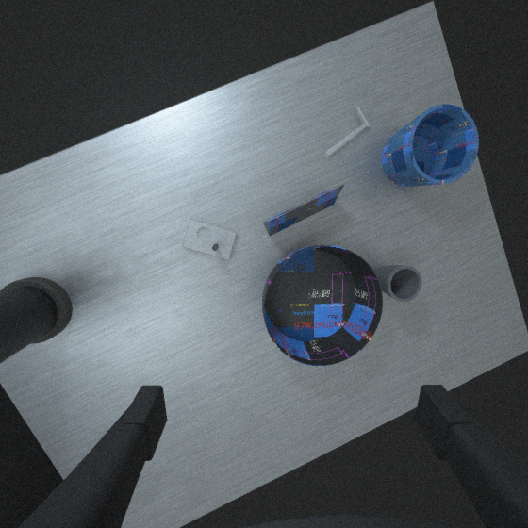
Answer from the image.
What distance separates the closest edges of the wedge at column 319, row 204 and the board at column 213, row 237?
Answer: 4.2 centimeters
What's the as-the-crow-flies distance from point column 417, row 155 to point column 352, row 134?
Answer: 11.1 centimeters
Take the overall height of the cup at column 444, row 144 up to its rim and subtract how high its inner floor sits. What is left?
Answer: 7.4 centimeters
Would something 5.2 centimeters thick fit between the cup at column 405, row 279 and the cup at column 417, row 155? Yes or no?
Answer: yes
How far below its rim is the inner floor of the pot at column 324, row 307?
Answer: 6.4 centimeters
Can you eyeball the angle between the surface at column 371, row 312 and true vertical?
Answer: 5 degrees
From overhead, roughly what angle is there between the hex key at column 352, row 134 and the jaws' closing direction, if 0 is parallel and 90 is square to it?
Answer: 37 degrees
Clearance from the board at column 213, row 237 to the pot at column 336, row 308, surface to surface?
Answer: 6.3 centimeters
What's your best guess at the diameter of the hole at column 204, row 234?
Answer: 2.1 centimeters
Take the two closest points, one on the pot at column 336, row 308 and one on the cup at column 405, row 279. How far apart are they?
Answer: 0.9 centimeters
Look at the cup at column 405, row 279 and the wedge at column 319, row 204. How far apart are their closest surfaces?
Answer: 12.0 centimeters
